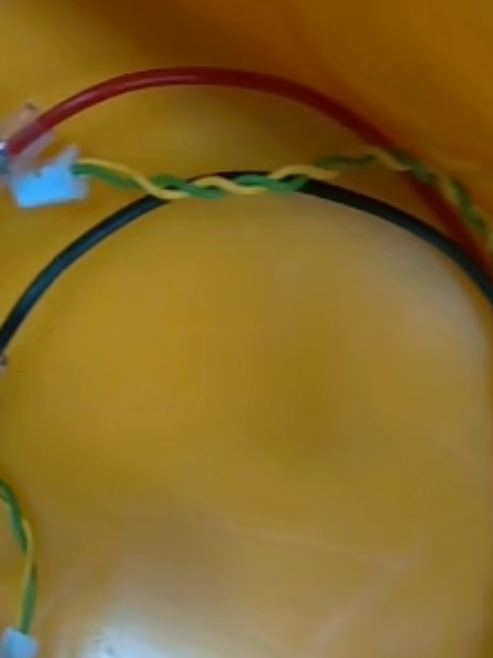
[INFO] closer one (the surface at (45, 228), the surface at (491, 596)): surface at (45, 228)
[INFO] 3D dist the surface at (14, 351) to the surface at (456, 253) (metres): 0.058
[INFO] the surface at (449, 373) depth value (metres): 0.123
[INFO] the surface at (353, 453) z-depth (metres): 0.125
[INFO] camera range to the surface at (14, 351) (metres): 0.112
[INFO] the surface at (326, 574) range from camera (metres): 0.131
